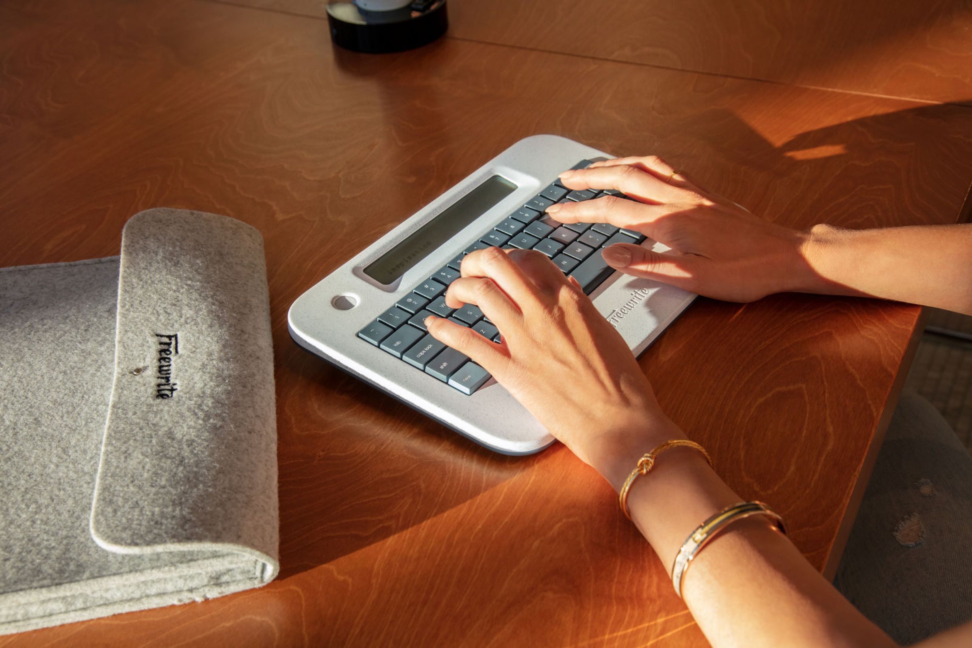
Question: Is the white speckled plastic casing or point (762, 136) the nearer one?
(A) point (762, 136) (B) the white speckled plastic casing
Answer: B

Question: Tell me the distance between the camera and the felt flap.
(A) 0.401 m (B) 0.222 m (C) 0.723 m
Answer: C

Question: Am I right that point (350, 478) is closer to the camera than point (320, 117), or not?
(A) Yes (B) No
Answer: A

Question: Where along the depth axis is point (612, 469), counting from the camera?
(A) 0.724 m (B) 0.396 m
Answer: A

